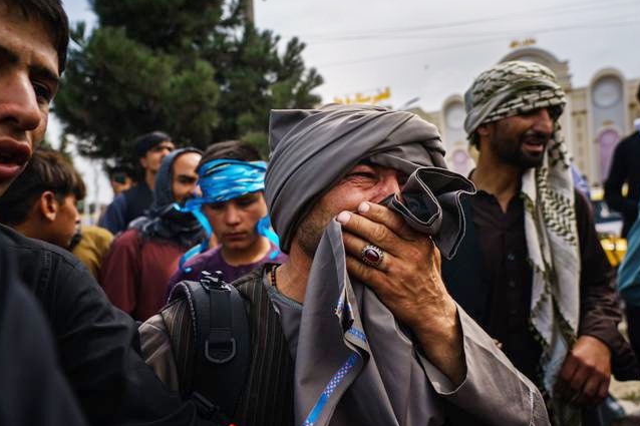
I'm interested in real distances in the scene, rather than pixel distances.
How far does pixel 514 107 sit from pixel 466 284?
95 cm

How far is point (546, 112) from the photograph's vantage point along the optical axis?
2.81 meters

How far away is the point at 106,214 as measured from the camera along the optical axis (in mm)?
5750

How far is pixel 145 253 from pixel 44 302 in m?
2.49

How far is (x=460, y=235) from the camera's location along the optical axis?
152cm

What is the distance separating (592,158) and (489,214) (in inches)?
1429

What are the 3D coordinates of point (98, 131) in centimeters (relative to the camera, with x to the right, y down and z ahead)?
(-536, -197, 1309)

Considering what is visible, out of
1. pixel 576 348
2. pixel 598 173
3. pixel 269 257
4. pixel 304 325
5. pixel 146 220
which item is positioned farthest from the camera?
pixel 598 173

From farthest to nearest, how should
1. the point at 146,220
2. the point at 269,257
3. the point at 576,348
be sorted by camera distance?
the point at 146,220, the point at 269,257, the point at 576,348

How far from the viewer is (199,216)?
136 inches

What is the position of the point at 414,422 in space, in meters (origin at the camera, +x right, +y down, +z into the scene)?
(0.24, 0.54, 1.39)

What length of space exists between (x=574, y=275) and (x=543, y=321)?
0.28 meters

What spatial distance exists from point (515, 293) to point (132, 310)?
2.21 meters

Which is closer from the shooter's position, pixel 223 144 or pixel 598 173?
pixel 223 144

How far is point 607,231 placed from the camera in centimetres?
1069

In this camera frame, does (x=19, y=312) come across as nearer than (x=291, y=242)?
Yes

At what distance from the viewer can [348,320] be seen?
1.35 meters

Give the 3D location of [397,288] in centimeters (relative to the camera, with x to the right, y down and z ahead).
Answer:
(21, 21, 148)

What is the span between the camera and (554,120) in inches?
114

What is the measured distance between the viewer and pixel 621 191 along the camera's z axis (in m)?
5.29

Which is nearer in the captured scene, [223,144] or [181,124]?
[223,144]

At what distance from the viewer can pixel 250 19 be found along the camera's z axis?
15132mm

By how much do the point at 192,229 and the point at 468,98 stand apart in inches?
81.5
